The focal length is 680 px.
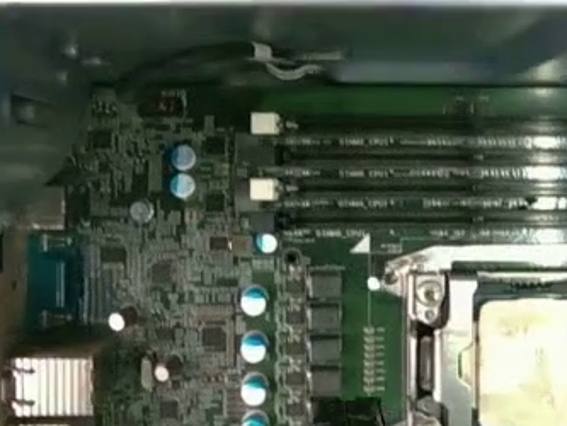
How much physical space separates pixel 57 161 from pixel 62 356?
64 millimetres

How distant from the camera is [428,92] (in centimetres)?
22.3

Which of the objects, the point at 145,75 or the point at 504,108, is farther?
the point at 504,108

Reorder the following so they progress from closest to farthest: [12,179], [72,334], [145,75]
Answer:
[12,179]
[145,75]
[72,334]

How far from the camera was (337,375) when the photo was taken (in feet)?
0.737

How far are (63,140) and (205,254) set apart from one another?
73 millimetres

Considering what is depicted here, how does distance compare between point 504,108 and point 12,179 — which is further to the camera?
point 504,108

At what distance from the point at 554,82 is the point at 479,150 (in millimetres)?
34

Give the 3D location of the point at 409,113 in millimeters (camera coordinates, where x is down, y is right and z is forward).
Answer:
(-33, 42, 223)

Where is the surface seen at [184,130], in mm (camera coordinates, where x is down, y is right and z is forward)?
(-28, -33, 225)

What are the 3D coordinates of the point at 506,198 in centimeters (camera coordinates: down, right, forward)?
(-0.5, 7.5, 22.5)

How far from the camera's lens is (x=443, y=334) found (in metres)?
0.222

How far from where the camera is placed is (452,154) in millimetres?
224

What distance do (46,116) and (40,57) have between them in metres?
0.016

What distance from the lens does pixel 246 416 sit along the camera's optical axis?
0.229m

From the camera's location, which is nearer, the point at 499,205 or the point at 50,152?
the point at 50,152

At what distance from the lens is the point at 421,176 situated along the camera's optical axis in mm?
224

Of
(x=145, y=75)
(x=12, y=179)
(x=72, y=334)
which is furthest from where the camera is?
(x=72, y=334)

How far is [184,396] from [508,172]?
0.431ft

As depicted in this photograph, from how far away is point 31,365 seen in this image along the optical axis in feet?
0.655

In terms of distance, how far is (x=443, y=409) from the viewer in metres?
0.226

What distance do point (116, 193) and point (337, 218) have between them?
0.074 meters

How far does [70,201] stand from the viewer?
0.739ft
